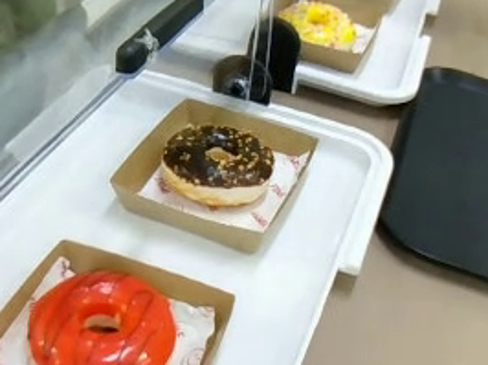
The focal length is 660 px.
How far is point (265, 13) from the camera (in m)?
0.55
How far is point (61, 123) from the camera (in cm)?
28.8
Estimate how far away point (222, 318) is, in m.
0.44
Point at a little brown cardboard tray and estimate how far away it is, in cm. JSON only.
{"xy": [283, 140], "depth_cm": 58.7}
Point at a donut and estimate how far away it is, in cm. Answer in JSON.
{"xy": [99, 325], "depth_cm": 40.9}
